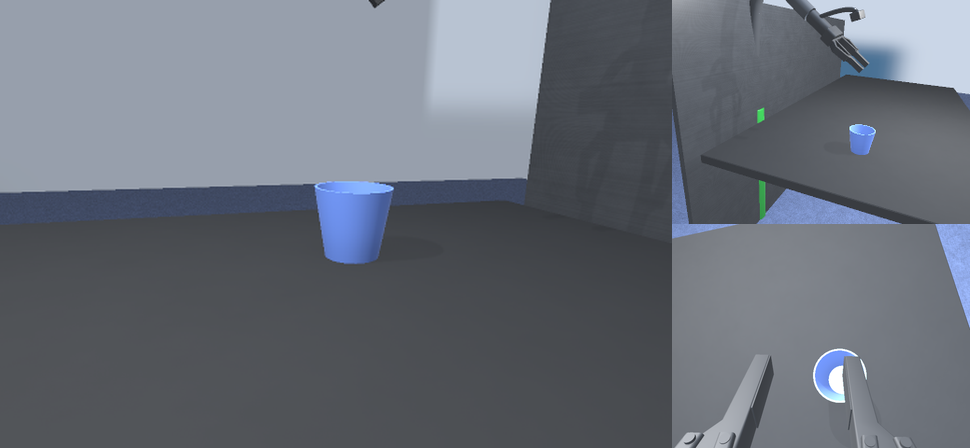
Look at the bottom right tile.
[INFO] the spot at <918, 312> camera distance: 43.1 centimetres
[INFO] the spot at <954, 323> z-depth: 41.1 centimetres
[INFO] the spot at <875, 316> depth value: 44.4 centimetres
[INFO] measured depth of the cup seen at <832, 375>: 41.7 centimetres
